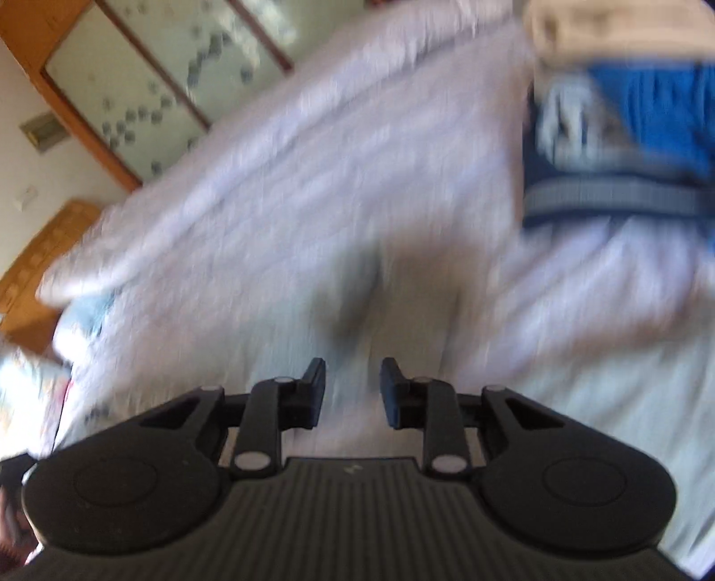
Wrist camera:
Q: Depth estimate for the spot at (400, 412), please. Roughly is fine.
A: The depth is 9 cm.
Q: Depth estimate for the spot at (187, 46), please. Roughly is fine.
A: The depth is 149 cm.
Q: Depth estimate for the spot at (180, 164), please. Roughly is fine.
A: The depth is 138 cm.
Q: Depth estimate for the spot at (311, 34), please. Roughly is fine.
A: The depth is 159 cm.
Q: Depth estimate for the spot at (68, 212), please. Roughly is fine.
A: The depth is 133 cm.
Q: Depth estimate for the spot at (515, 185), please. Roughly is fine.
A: The depth is 31 cm.
